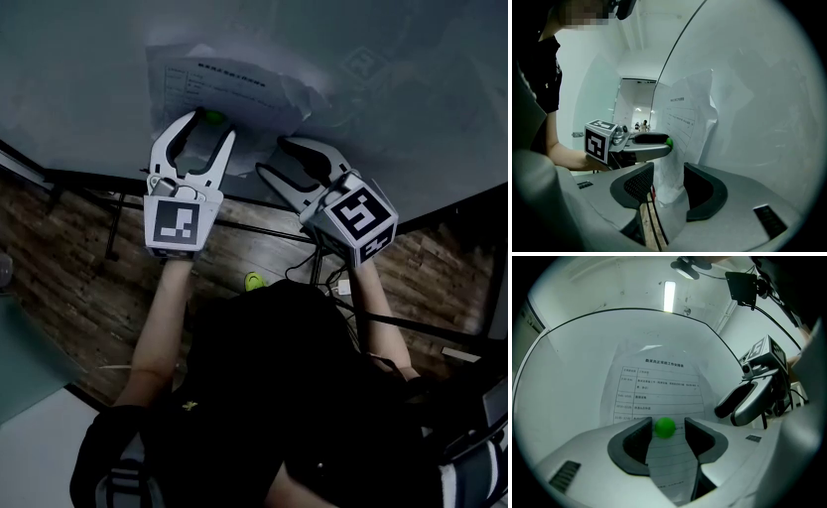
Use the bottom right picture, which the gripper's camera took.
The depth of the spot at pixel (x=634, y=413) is 10 cm.
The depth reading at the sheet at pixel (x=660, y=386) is 13 cm.
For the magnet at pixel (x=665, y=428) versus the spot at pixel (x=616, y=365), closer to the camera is the magnet at pixel (x=665, y=428).
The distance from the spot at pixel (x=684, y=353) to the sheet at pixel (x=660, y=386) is 11 cm.
